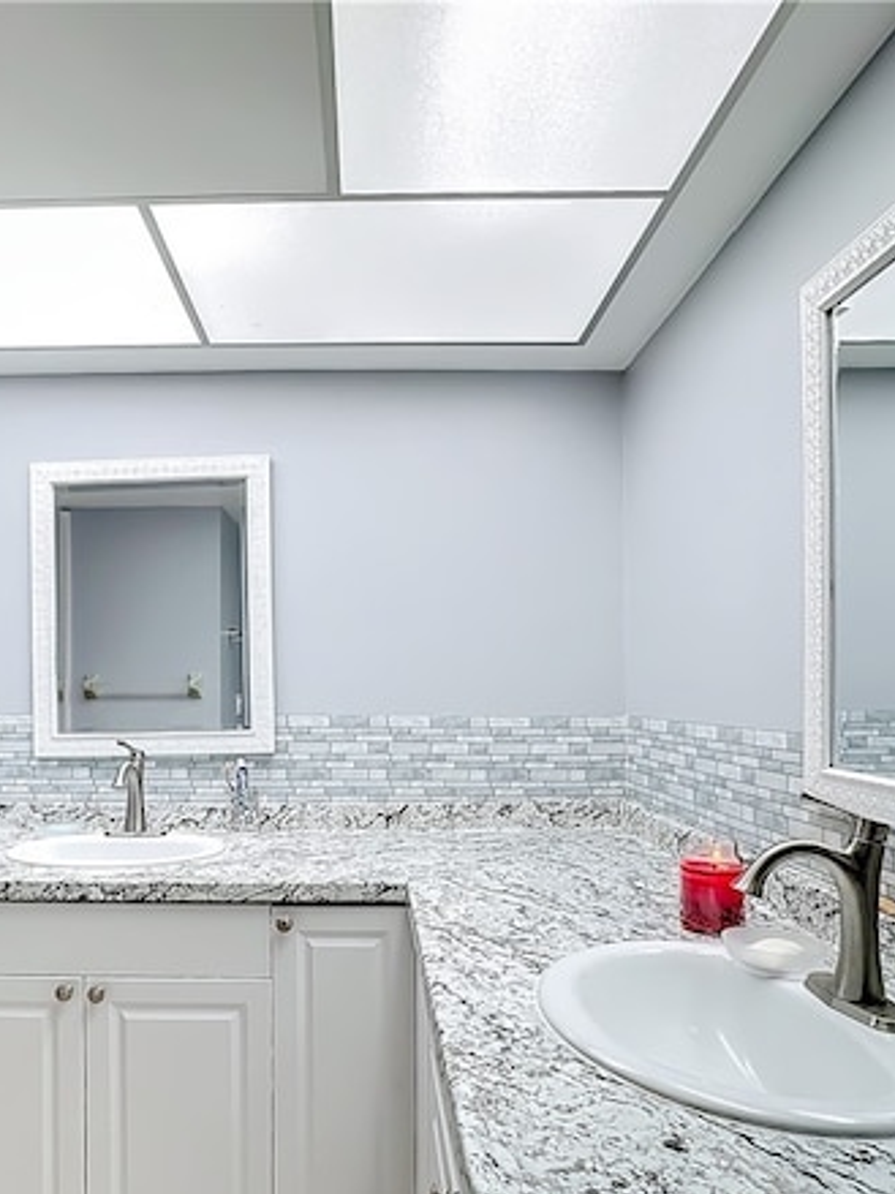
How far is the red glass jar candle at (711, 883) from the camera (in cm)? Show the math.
Endpoints: (711, 843), (711, 936)
Actual size ≈ 15.5 cm
Apparent size = 936 - 843 = 93 px
Focal length ≈ 880 px
Distance from the camera = focal length × actual size / apparent size = 880 × 15.5 / 93 = 146.7 cm
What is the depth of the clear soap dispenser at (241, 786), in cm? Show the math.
Endpoints: (240, 756), (242, 823)
Actual size ≈ 18.6 cm
Apparent size = √((242 - 240)² + (823 - 756)²) = 67 px
Distance from the camera = focal length × actual size / apparent size = 880 × 18.6 / 67 = 244.3 cm
